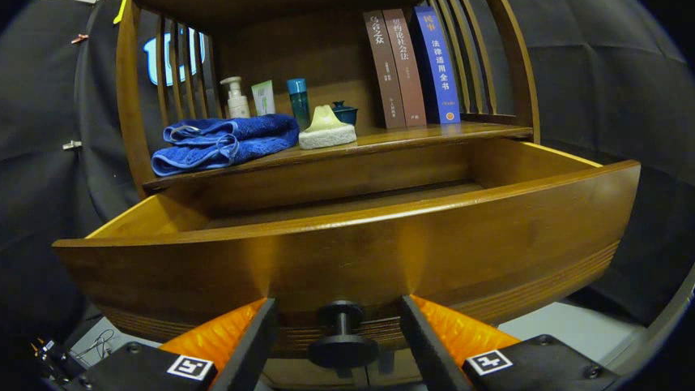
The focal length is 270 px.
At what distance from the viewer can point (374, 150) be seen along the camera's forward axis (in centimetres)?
28.0

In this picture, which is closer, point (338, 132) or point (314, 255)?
point (314, 255)

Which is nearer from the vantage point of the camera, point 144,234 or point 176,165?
point 144,234

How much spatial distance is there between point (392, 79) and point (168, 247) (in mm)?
443

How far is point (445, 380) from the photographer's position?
0.064m

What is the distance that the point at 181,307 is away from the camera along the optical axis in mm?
144

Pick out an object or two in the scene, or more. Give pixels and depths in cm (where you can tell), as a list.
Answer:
- pump bottle (235, 98): 49.9 cm
- drawer (348, 257): 13.3 cm
- teal bottle (298, 99): 50.1 cm
- folded blue towel (223, 142)
- round knob (342, 334)
- small dark cup (345, 112): 48.0 cm

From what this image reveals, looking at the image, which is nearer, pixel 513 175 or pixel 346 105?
pixel 513 175

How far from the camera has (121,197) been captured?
918mm

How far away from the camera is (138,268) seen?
0.134 meters

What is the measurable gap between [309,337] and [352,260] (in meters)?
0.075

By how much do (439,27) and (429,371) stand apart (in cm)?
53.9

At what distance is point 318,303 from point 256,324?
0.045 meters

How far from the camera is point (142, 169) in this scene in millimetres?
286

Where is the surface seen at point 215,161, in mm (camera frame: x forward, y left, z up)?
(291, 160, 47)

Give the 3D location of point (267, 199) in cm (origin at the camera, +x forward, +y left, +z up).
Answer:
(41.3, 12.8, -0.8)

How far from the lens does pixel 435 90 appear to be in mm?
416

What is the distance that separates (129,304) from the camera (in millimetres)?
146
